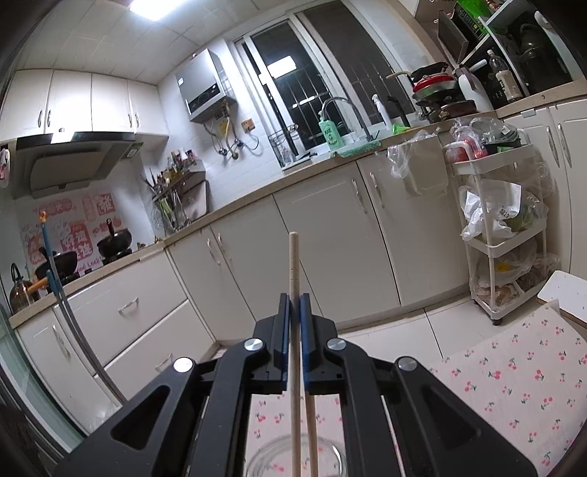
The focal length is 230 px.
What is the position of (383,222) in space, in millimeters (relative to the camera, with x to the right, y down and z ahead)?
(349, -93, 839)

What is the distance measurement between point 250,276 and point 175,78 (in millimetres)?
1882

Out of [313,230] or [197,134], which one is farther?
[197,134]

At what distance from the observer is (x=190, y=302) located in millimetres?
1273

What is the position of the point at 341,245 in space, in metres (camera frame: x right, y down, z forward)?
(0.188, -0.005, 0.916)

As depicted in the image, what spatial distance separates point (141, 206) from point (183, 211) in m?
0.476

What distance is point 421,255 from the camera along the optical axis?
2.730 feet

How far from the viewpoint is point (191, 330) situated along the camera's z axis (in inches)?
47.03

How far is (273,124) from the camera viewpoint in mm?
1446

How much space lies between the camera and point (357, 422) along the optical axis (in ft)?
0.151

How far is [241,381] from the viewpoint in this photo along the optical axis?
0.062 m

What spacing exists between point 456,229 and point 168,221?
185.7 centimetres

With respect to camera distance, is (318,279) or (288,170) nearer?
(318,279)

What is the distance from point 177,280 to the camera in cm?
122.1

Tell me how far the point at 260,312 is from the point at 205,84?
5.114ft

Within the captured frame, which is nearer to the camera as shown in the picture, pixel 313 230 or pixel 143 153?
pixel 313 230

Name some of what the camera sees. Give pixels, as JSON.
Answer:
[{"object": "pale wooden chopstick", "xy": [294, 330]}]

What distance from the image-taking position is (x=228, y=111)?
1.371m
